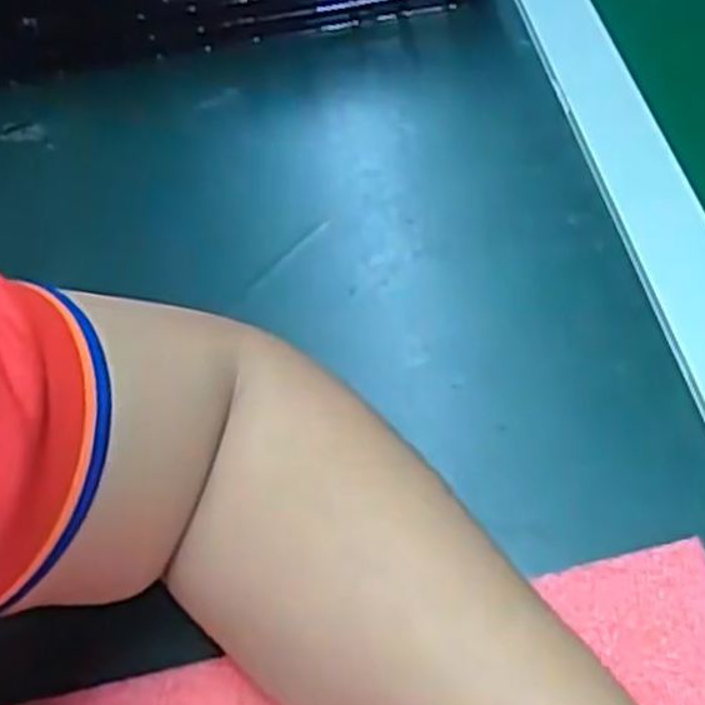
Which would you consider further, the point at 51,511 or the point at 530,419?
the point at 530,419

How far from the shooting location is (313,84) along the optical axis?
55.8cm

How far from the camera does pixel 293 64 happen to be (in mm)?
567

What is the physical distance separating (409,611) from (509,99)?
0.330 meters

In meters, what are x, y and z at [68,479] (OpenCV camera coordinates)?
(-0.079, 0.035, 0.288)

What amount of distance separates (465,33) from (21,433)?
0.391 m

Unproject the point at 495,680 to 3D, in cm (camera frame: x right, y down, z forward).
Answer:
(3.9, 8.7, 26.6)

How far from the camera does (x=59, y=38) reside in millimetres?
565

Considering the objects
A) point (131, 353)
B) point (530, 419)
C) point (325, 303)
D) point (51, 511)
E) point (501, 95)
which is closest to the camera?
point (51, 511)

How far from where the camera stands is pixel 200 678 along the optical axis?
0.356 m

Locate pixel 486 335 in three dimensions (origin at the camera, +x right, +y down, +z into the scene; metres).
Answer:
(0.060, -0.008, 0.428)

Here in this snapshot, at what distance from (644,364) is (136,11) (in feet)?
1.149

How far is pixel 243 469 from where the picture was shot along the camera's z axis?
332 mm

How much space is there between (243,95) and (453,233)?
172 mm

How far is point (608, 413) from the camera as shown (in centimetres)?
40.8

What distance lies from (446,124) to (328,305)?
0.452 feet

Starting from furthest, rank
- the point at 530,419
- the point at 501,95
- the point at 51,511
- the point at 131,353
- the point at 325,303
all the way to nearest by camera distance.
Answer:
the point at 501,95, the point at 325,303, the point at 530,419, the point at 131,353, the point at 51,511

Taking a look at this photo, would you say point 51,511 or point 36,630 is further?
point 36,630

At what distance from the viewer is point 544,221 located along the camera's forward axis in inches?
17.75

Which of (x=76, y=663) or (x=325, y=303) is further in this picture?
(x=325, y=303)

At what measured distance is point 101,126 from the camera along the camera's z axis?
1.854 ft

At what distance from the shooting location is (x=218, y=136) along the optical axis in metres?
0.558
